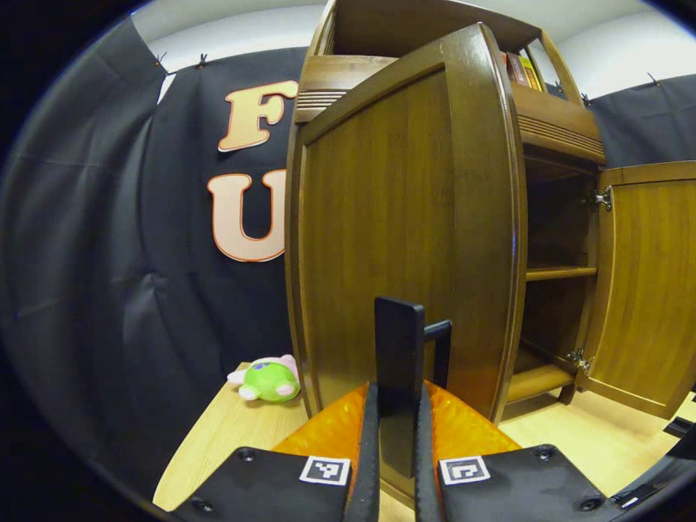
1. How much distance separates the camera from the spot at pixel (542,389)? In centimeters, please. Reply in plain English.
The z-distance from the camera to the spot at pixel (542,389) is 39 centimeters.
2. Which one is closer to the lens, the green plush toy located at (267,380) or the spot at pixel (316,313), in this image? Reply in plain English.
From the camera's viewpoint, the closer of the green plush toy located at (267,380) and the spot at pixel (316,313) is the spot at pixel (316,313).
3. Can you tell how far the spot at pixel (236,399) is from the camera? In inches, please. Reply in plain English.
Along the camera's viewing axis, the spot at pixel (236,399) is 23 inches out.
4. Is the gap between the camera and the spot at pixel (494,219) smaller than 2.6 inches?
no
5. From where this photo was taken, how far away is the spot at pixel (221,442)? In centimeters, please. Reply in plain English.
From the lens, the spot at pixel (221,442) is about 41 centimeters away.
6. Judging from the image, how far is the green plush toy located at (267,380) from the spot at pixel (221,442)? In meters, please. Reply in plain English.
The straight-line distance between the green plush toy located at (267,380) and the spot at pixel (221,442) is 0.22 meters.
